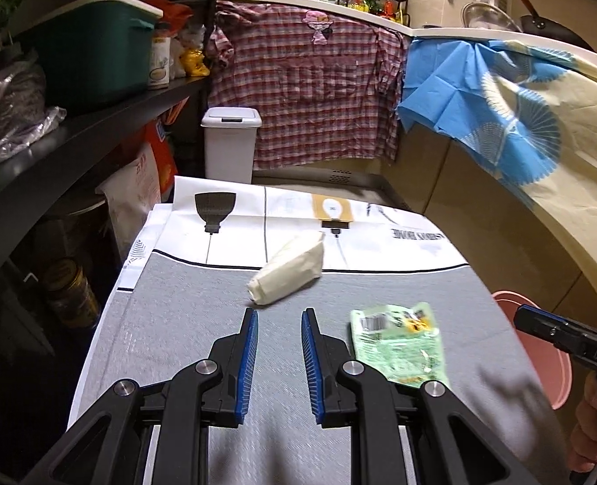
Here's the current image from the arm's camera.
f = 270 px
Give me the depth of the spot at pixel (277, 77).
About 89.0 centimetres from the camera.
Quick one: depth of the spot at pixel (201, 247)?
Around 30.1 centimetres.
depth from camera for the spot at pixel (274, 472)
Somewhere near 13.3 centimetres.
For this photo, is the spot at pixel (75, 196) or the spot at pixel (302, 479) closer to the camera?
The spot at pixel (302, 479) is closest.
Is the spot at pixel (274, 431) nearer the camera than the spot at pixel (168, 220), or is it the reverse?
That's the spot at pixel (274, 431).
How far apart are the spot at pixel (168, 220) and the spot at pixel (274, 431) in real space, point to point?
About 28.0 centimetres.
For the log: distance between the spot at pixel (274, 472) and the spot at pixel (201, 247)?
Close to 24.6 centimetres.
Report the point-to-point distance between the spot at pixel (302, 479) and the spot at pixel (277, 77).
I get 109.8 centimetres.
